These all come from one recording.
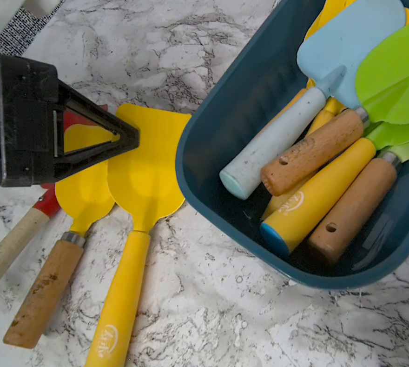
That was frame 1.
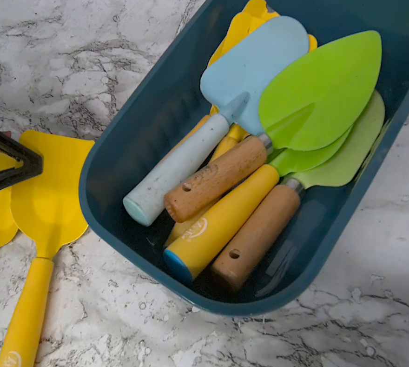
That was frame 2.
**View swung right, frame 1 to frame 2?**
yes

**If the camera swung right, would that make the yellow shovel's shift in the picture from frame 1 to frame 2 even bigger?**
yes

